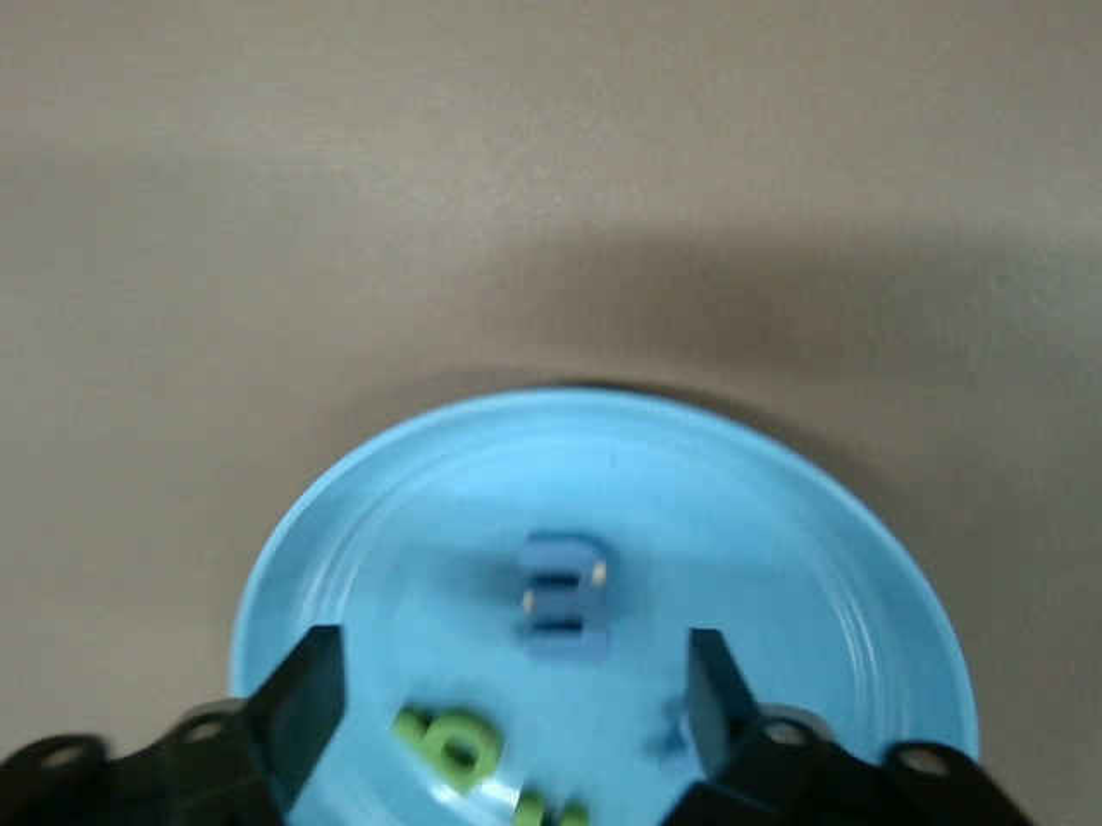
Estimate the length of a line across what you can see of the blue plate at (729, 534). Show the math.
Physical span ≈ 18.0 cm
Edges: (241, 607), (939, 607)
Apparent span = 939 - 241 = 698 px
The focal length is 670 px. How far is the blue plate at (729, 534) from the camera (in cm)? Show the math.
Distance = focal length × physical span / apparent span = 670 × 18.0 / 698 = 17.3 cm
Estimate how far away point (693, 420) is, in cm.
15.3
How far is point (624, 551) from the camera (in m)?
0.189
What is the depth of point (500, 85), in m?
0.168
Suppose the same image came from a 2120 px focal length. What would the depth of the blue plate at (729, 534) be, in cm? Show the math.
Distance = focal length × physical span / apparent span = 2120 × 18.0 / 698 = 54.7 cm
